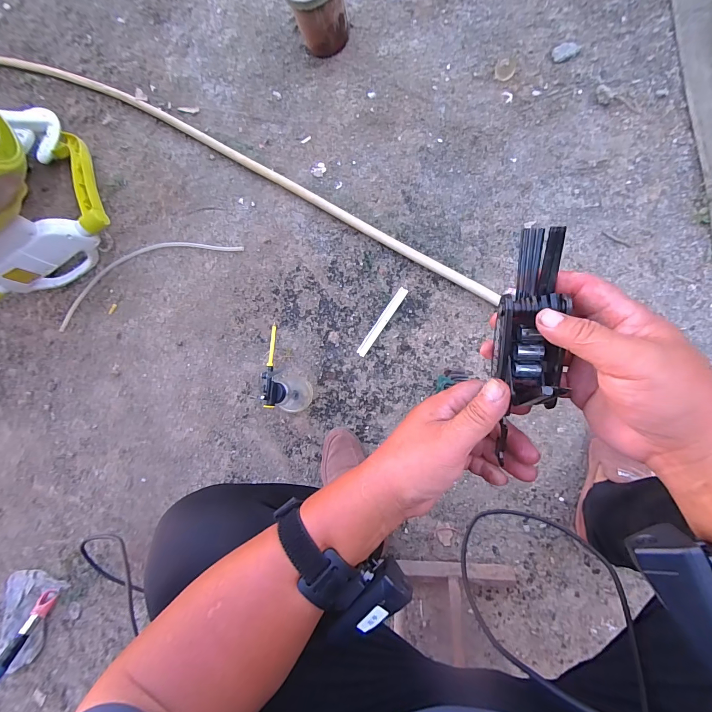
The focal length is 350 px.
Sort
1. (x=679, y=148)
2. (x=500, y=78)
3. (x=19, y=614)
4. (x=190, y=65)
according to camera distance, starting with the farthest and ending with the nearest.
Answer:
(x=19, y=614), (x=190, y=65), (x=500, y=78), (x=679, y=148)

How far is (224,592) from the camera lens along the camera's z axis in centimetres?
25.6

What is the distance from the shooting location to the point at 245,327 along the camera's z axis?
2.755 ft

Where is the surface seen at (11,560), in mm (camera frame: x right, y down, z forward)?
(-1029, 609, 1033)

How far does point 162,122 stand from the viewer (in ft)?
2.80

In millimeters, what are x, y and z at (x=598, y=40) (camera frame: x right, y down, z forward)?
(481, -625, 685)

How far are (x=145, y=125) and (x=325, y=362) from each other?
74.4 cm

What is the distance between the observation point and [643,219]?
25.73 inches

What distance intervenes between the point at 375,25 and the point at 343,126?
0.753 feet

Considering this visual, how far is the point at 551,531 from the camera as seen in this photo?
65.4 centimetres

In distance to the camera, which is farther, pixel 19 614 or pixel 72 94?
pixel 19 614

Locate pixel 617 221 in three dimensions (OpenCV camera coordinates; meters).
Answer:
(0.503, -0.258, 0.665)

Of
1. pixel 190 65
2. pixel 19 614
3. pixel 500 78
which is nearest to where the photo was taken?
pixel 500 78

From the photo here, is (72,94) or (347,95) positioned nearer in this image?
(347,95)

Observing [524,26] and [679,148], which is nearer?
[679,148]

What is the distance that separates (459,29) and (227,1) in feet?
1.83

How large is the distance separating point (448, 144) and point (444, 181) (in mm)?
80

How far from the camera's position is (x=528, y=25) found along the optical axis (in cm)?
71.6

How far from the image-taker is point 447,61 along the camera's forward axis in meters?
0.74

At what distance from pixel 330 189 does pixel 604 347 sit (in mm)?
724

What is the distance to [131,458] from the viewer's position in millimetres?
926

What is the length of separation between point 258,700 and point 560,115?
0.98m

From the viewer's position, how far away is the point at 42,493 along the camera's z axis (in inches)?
40.13
